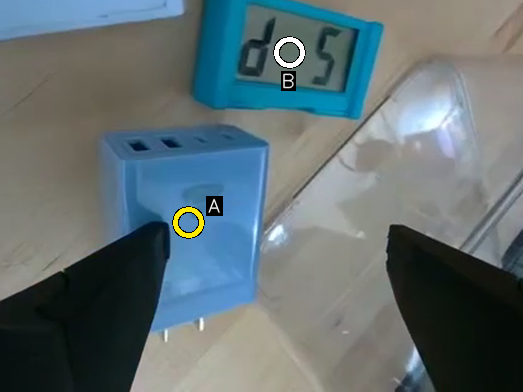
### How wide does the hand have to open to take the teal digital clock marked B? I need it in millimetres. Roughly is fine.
Approx. 33 millimetres.

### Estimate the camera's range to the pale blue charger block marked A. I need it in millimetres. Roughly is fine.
Approx. 109 millimetres.

